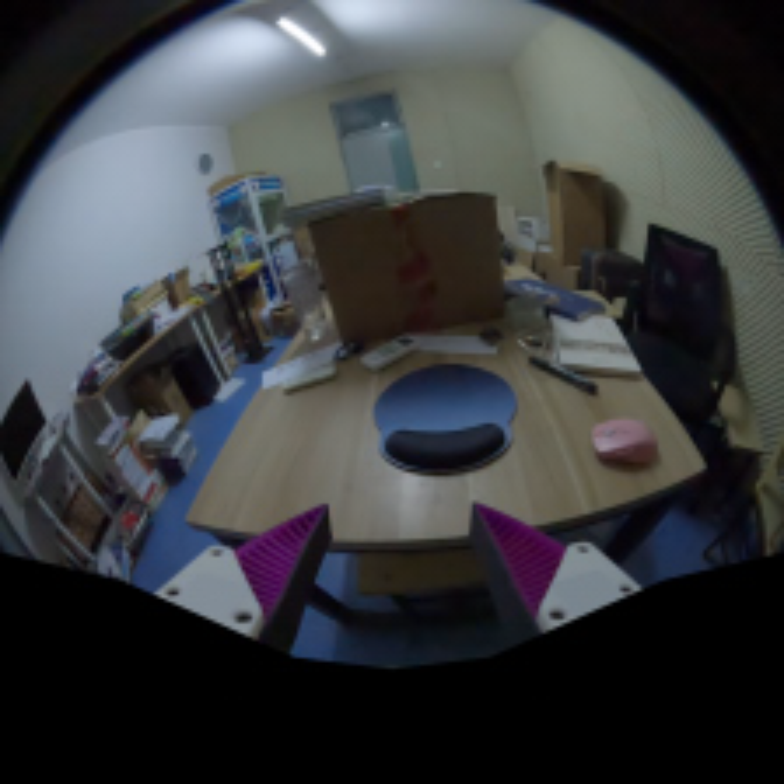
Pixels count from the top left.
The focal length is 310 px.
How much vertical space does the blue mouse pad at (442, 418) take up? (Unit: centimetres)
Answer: 2.4 cm
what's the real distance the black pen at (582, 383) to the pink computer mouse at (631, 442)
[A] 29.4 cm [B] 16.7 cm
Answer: [B] 16.7 cm
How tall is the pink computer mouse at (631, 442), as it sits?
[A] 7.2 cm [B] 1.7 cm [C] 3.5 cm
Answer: [C] 3.5 cm
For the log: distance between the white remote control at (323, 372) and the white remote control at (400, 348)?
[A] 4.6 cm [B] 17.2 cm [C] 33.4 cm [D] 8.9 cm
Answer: [B] 17.2 cm
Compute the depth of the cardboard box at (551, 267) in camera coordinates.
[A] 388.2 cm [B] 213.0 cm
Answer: [B] 213.0 cm
